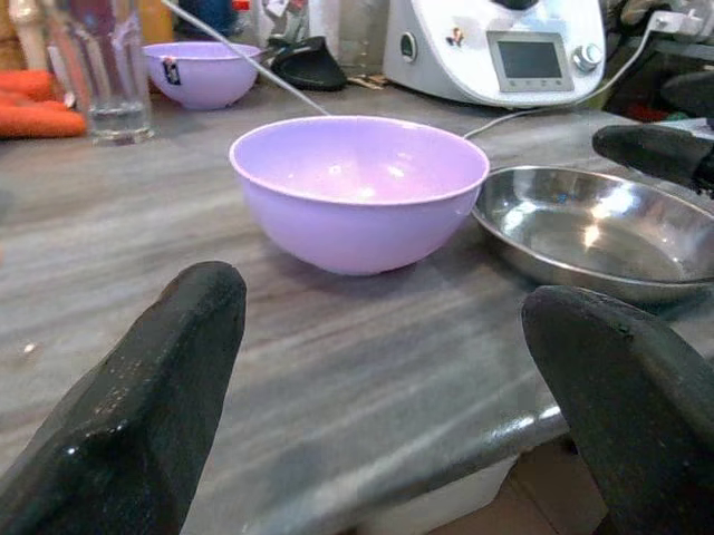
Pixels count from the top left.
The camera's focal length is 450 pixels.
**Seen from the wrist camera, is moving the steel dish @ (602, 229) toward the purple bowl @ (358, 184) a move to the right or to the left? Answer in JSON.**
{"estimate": "left"}

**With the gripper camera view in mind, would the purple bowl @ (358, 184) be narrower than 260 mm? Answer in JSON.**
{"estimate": true}

